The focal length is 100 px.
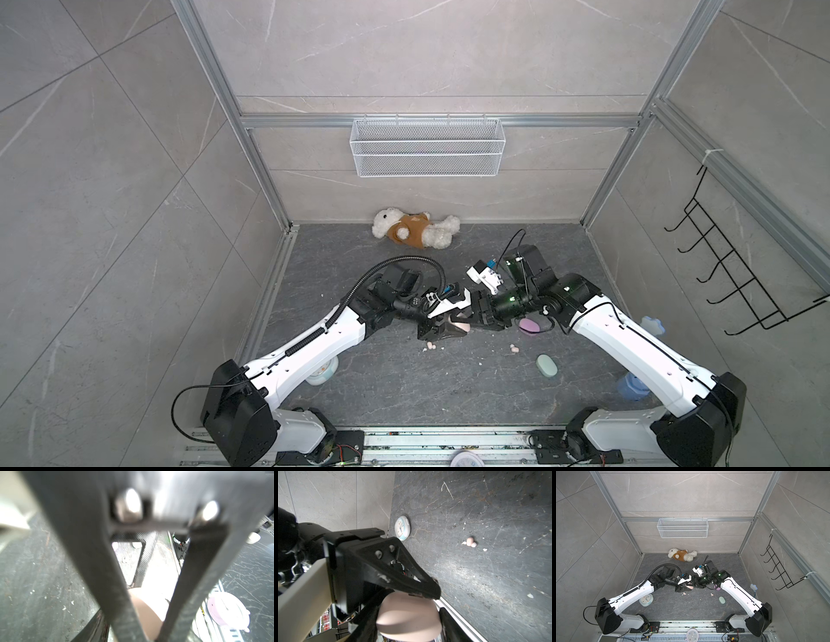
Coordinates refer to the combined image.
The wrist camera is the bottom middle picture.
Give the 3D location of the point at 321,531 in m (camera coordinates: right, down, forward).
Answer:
(-0.121, -0.032, 0.133)

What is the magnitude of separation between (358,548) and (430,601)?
3.03 inches

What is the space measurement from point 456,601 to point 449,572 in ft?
0.291

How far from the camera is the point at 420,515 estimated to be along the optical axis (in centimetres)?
39.8

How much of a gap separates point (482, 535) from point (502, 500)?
0.243 ft

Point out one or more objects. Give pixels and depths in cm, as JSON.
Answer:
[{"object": "peach case", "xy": [408, 617], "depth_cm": 7.9}]

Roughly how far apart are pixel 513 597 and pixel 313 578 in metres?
0.334

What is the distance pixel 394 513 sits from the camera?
568 millimetres

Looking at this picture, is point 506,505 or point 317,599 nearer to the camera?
point 317,599

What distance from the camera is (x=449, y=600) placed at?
0.329m

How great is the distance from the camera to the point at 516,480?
0.622 ft

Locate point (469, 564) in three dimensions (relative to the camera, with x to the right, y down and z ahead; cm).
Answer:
(16.9, 1.9, 26.9)

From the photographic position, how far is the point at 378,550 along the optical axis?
94mm

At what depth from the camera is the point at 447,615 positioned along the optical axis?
8.1 cm

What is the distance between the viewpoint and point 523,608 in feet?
0.647

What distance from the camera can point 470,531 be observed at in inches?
10.19

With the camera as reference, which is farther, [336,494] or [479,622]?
[336,494]

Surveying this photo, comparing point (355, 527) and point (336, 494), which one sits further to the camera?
point (355, 527)
